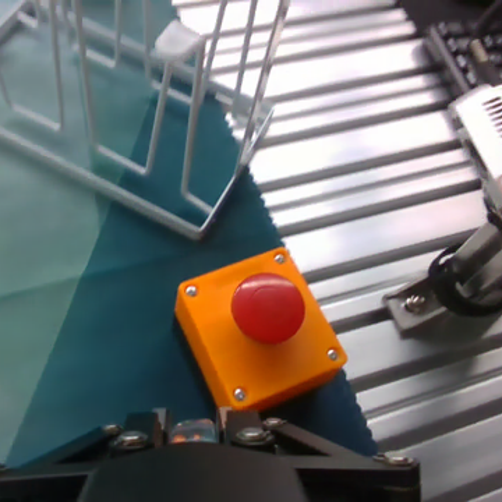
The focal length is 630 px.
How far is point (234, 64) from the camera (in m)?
0.536
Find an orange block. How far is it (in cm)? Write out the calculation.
Position in the image: (269, 354)
Endpoints: (229, 265), (288, 397)
Size in the image = sqrt((288 - 229)^2 + (397 - 265)^2) = 145 px
Actual size ≈ 8.1 cm
Depth = focal length * actual size / size in the image = 630 * 8.1 / 145 = 35.2 cm
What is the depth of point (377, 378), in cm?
41.2
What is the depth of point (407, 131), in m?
0.520
